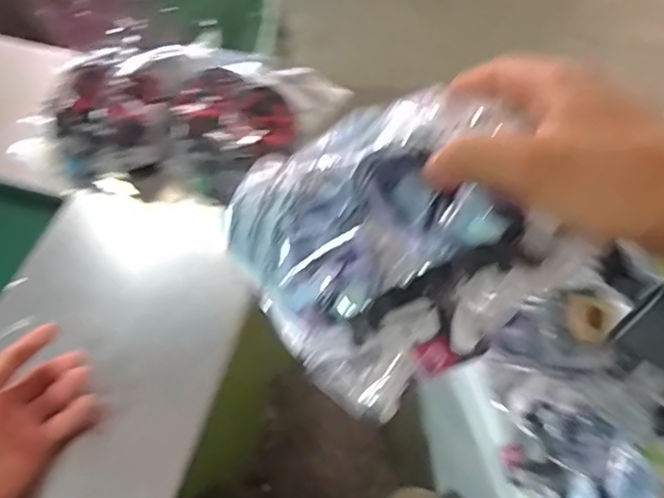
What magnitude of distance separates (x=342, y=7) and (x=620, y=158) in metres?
2.29

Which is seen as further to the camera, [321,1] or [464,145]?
[321,1]

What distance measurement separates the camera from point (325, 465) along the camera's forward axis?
1.21 meters

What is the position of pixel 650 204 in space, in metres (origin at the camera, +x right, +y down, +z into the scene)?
(0.119, -0.017, 0.231)

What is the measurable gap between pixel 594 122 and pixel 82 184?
1.983 ft

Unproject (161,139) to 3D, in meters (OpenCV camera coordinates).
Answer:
(-0.198, -0.128, 0.677)

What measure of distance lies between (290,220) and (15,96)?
2.852 ft

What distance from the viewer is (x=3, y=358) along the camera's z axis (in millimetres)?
485

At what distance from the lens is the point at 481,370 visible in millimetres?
636

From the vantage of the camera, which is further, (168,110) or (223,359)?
(168,110)

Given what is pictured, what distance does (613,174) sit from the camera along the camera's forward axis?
0.766ft

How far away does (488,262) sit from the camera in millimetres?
276

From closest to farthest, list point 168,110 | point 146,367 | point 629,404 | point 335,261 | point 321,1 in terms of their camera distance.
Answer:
point 335,261 < point 146,367 < point 629,404 < point 168,110 < point 321,1

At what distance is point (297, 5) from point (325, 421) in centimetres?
156.1

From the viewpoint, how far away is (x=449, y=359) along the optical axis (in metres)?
0.31

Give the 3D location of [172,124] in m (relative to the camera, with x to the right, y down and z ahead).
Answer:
(-0.184, -0.143, 0.670)

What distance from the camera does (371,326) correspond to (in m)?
0.30

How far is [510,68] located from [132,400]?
0.42 metres

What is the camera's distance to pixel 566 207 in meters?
0.24

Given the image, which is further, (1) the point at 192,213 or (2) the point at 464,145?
(1) the point at 192,213

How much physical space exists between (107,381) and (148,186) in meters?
0.27

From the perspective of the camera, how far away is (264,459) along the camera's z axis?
117.5 cm

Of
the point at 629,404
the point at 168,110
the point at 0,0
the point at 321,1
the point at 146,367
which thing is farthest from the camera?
the point at 321,1
